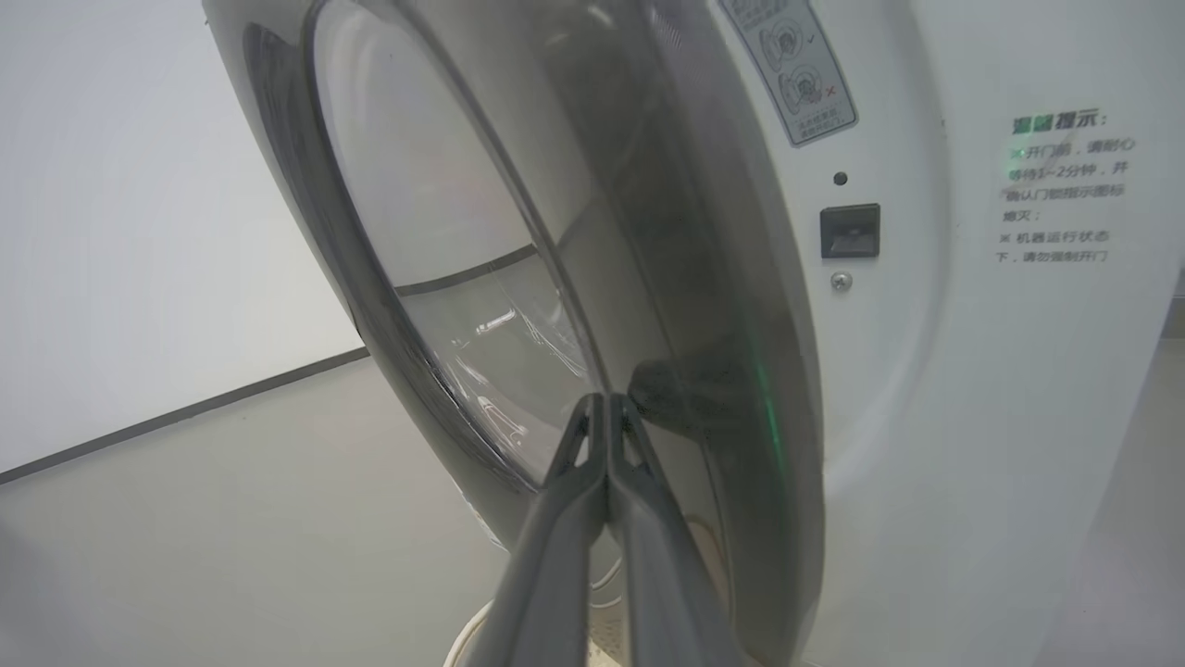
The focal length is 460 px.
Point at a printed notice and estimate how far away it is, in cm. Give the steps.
Location: (1067, 156)
Endpoints: (1052, 265), (1076, 109)
Span in pixels = √((1076 − 1052)² + (265 − 109)²) = 158 px
Real span ≈ 4.7 cm
Depth = focal length × real span / span in pixels = 460 × 4.7 / 158 = 13.7 cm
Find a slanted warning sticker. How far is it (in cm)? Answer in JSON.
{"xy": [775, 24], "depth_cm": 16.8}
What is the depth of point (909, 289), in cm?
18.8
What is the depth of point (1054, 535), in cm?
18.8
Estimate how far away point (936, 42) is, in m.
0.137
